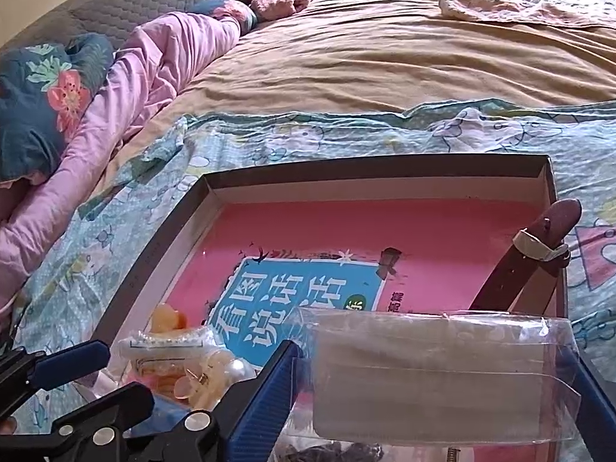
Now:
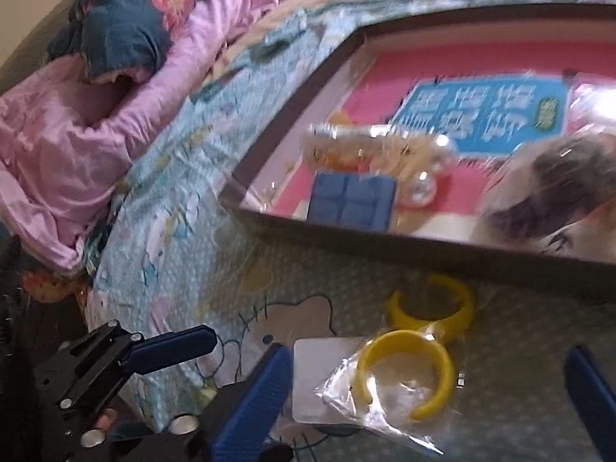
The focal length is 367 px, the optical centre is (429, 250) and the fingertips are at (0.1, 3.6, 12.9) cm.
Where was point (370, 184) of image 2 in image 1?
[168, 419]
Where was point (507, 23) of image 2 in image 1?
[343, 180]
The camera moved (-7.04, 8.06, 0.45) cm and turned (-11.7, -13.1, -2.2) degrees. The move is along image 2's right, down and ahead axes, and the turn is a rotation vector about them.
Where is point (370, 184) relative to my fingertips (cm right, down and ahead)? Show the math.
Match in image 1: (168, 419)
Lens distortion: too large to triangulate
Estimated depth ≈ 17.2 cm
Right of the camera = (x - centre x) · depth / focal length = (370 - 429) · 17.2 / 367 = -2.8 cm
Down from the camera = (y - centre y) · depth / focal length = (184 - 250) · 17.2 / 367 = -3.1 cm
Offset = (right, down, depth) - fingertips = (-2.8, -3.1, 17.2) - (0.1, 3.6, 12.9) = (-2.9, -6.7, 4.3) cm
If I closed now, would that point be between the fingertips? no
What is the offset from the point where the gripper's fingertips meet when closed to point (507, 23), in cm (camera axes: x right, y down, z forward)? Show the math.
Match in image 1: (343, 180)
Lens distortion: too large to triangulate
Estimated depth ≈ 25.8 cm
Right of the camera ≈ 6.6 cm
Down from the camera ≈ -18.9 cm
Offset = (right, down, depth) - fingertips = (6.6, -18.9, 25.8) - (0.1, 3.6, 12.9) = (6.5, -22.5, 12.9) cm
If I closed now, would that point be between the fingertips? no
